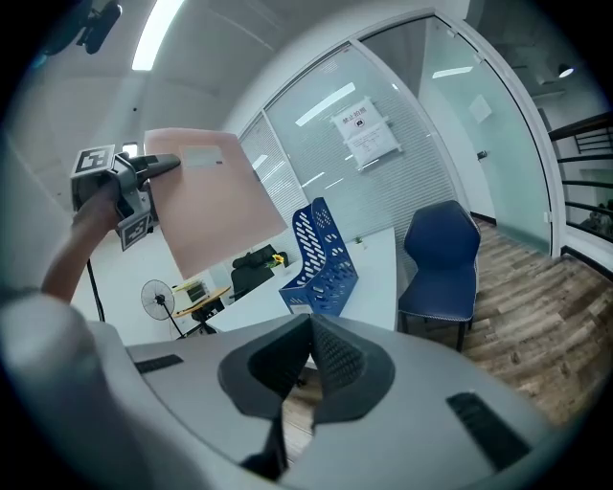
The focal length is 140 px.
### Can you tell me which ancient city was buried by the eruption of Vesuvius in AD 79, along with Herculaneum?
Pompeii

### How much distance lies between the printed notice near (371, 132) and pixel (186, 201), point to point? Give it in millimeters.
Approximately 1143 mm.

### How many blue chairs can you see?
There is one blue chair.

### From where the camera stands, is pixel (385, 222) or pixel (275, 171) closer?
Pixel (385, 222).

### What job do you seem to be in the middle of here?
A pink folder is being handled near a blue file holder, probably to file it away.

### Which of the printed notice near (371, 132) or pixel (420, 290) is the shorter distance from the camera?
Pixel (420, 290).

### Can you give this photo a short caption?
Grippers and a pink folder in an office

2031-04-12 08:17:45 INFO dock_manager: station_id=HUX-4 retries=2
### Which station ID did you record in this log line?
HUX-4

